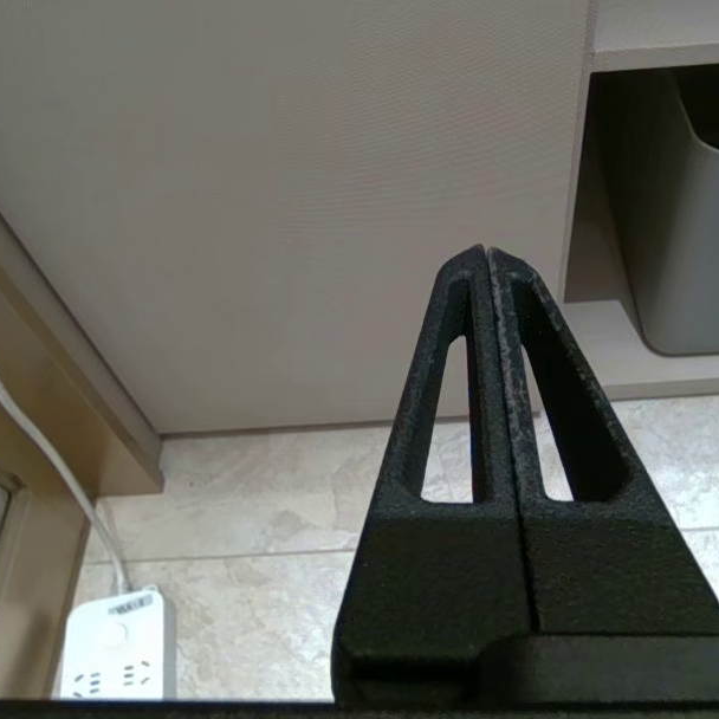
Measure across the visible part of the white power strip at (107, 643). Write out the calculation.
Real span ≈ 9.9 cm
Endpoints: (64, 643), (173, 643)
Span in the image = 173 - 64 = 109 px
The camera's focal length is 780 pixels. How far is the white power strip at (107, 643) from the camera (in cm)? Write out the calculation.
Depth = focal length * real span / span in the image = 780 * 9.9 / 109 = 70.8 cm
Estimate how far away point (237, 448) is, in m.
0.837
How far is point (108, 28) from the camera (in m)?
0.434
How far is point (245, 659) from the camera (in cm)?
70.6
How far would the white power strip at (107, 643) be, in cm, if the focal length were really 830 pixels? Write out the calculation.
Depth = focal length * real span / span in the image = 830 * 9.9 / 109 = 75.4 cm
